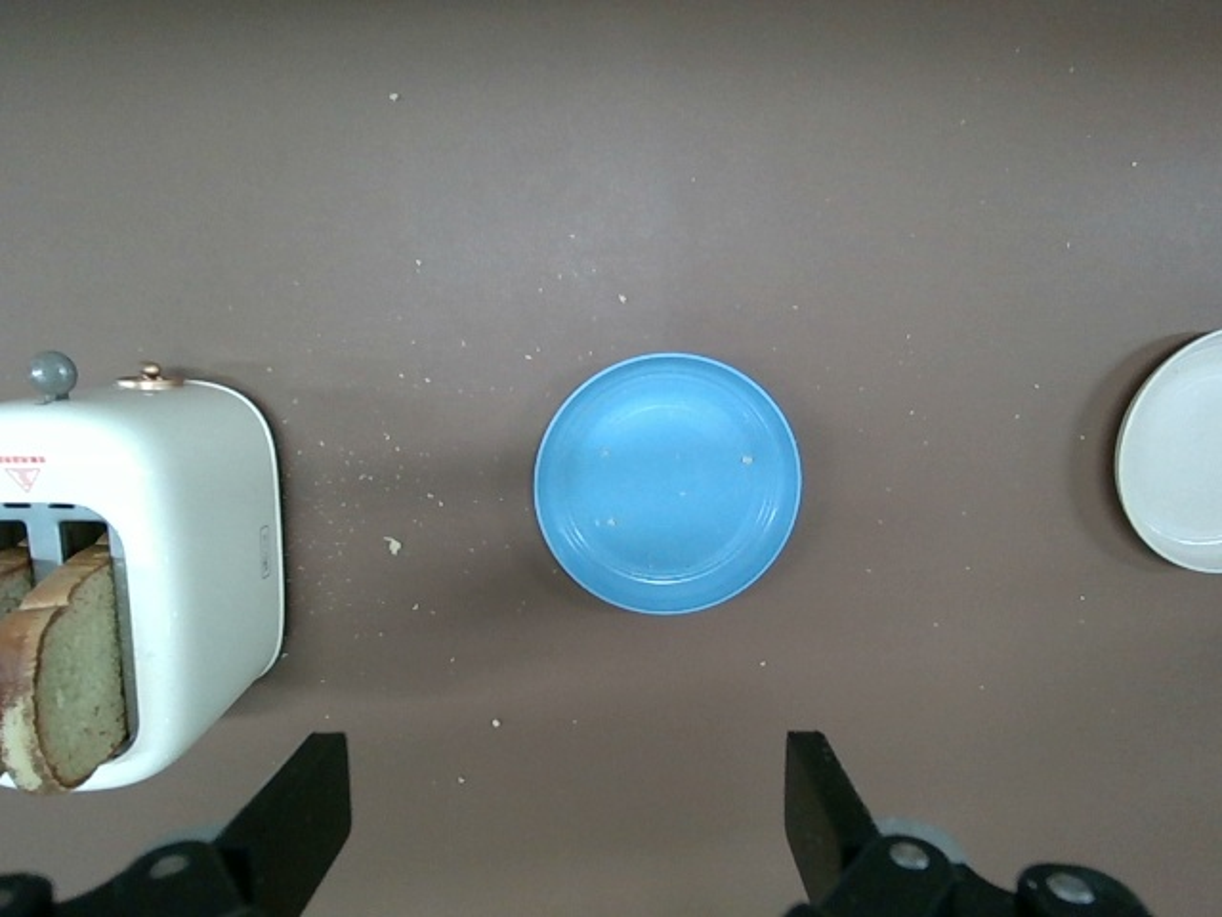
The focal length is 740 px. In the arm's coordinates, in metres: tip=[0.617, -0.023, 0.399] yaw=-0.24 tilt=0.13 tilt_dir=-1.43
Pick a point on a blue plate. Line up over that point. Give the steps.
Blue plate: at (669, 469)
Where the gripper would land: (576, 439)
Gap right in the image ≈ 0.069 m
Gap up in the image ≈ -0.025 m
Image right, in the arm's axes = (cos(yaw), sin(yaw)) = (cos(-0.24), sin(-0.24)) = (0.971, -0.238)
Image up, in the arm's axes = (-sin(yaw), cos(yaw)) = (0.238, 0.971)
Move = gap right × image right + gap up × image up = 0.069 × (0.971, -0.238) + (-0.025) × (0.238, 0.971) = (0.061, -0.041) m
New position = tip + move = (0.617, -0.023) + (0.061, -0.041) = (0.678, -0.064) m
Length of the move = √(0.061² + (-0.041)²) = 0.073 m
Lined up already (within 0.02 m)? 0.073 ≥ 0.02, so no
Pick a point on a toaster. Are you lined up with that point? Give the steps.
Toaster: at (159, 463)
Where the gripper would land: (576, 439)
Gap right in the image ≈ -0.228 m
Gap up in the image ≈ 0.017 m (as if seen from straight overhead; perspective puts the point's pixel below the landing spot)
Image right, in the arm's axes = (cos(yaw), sin(yaw)) = (cos(-0.24), sin(-0.24)) = (0.971, -0.238)
Image up, in the arm's axes = (-sin(yaw), cos(yaw)) = (0.238, 0.971)
Move = gap right × image right + gap up × image up = -0.228 × (0.971, -0.238) + 0.017 × (0.238, 0.971) = (-0.217, 0.071) m
New position = tip + move = (0.617, -0.023) + (-0.217, 0.071) = (0.400, 0.048) m
Length of the move = √((-0.217)² + 0.071²) = 0.228 m
Lined up (within 0.02 m)? 0.228 ≥ 0.02, so no
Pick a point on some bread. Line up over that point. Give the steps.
Bread: at (62, 658)
Where the gripper would land: (576, 439)
Gap right in the image ≈ -0.253 m
Gap up in the image ≈ -0.066 m
Image right, in the arm's axes = (cos(yaw), sin(yaw)) = (cos(-0.24), sin(-0.24)) = (0.971, -0.238)
Image up, in the arm's axes = (-sin(yaw), cos(yaw)) = (0.238, 0.971)
Move = gap right × image right + gap up × image up = -0.253 × (0.971, -0.238) + (-0.066) × (0.238, 0.971) = (-0.261, -0.004) m
New position = tip + move = (0.617, -0.023) + (-0.261, -0.004) = (0.356, -0.027) m
Length of the move = √((-0.261)² + (-0.004)²) = 0.261 m
Lined up already (within 0.02 m)? 0.261 ≥ 0.02, so no
